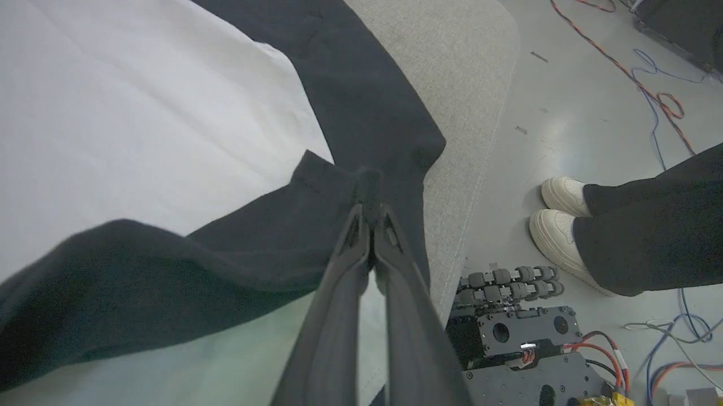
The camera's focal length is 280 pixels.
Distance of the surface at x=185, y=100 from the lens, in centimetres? 18 centimeters
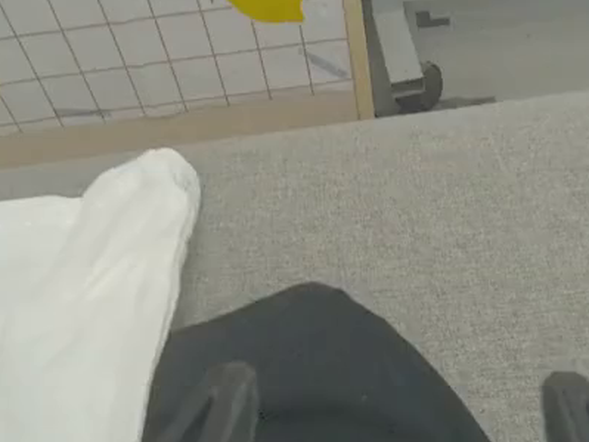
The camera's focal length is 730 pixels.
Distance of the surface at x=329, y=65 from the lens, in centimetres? 84 centimeters
